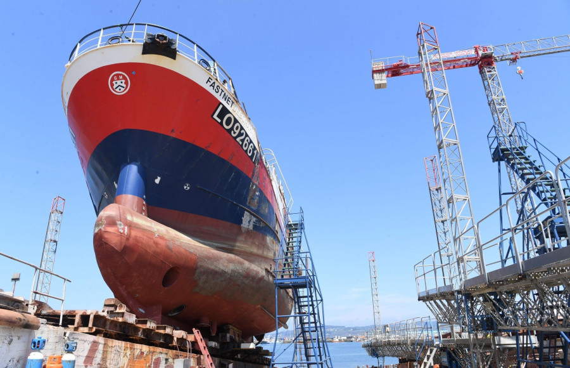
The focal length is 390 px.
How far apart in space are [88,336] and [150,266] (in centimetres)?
255

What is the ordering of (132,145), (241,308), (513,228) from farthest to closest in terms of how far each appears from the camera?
(241,308), (132,145), (513,228)

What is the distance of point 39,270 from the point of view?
6.27 meters

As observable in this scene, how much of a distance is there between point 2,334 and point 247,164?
7.71 metres

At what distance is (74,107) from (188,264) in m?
5.28

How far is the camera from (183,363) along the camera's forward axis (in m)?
8.42

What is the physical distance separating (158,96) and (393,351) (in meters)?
26.4

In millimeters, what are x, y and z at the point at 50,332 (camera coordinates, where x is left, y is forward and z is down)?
(3680, 6098, 2329)

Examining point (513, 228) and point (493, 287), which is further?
point (493, 287)

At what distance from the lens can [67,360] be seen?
225 inches

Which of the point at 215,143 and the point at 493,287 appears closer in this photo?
the point at 493,287

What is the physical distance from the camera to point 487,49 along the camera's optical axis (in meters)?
28.5

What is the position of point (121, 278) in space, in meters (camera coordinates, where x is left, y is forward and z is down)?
(3.65, 8.71, 2.11)

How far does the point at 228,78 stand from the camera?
1211 centimetres

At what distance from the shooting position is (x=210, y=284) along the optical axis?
1030cm

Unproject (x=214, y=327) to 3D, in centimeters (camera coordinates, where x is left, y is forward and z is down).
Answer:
(213, 1171, 430)

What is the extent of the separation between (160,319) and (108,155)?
14.7 feet

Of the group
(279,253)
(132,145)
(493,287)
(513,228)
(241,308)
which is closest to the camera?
(513,228)

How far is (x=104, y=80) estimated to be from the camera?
9.71m

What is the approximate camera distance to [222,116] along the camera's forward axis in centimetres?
1091

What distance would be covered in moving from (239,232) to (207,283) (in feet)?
6.82

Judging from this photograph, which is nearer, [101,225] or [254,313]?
[101,225]

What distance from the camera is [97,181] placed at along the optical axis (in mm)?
11672
